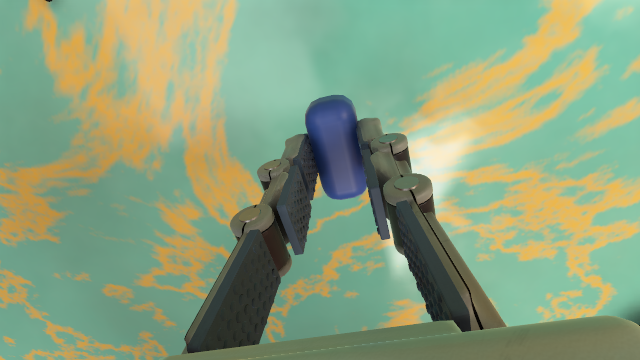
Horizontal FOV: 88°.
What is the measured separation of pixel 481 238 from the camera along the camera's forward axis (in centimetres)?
35.4

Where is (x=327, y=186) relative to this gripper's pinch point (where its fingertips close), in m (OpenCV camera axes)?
(-0.004, 0.013, 0.020)

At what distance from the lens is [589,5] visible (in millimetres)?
248

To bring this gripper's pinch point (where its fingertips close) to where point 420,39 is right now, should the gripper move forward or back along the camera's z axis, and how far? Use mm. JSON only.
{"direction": "forward", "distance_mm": 95}

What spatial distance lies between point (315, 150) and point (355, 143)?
2.2cm

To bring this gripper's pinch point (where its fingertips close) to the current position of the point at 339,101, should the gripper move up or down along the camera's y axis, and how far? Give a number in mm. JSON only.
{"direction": "up", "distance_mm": 32}

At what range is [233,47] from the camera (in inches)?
10.84

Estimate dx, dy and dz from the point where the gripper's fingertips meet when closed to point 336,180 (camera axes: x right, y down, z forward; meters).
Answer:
(0.001, 0.009, 0.015)

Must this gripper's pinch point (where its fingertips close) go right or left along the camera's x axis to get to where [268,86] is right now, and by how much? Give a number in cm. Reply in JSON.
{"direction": "left", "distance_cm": 5.3}

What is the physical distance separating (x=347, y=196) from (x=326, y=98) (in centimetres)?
5.6

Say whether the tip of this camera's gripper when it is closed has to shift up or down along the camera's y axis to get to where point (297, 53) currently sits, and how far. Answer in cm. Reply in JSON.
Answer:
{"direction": "up", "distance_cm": 9.6}

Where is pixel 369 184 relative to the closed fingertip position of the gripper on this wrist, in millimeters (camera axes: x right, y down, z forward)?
(9, 10, -52)

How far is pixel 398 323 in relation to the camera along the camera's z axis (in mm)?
424

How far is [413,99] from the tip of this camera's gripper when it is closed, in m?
0.151

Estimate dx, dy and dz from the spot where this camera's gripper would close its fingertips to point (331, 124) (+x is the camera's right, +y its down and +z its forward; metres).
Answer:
(-0.002, -0.020, 0.000)

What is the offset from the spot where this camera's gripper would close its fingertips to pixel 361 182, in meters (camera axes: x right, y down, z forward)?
(0.015, 0.010, 0.018)

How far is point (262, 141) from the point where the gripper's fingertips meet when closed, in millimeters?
159

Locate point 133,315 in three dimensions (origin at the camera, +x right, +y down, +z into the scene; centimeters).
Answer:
(-24.9, 18.1, 44.4)

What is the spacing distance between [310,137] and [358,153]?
0.027m

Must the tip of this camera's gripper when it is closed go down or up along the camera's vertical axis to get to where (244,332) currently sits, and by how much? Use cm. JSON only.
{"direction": "down", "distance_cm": 5.2}
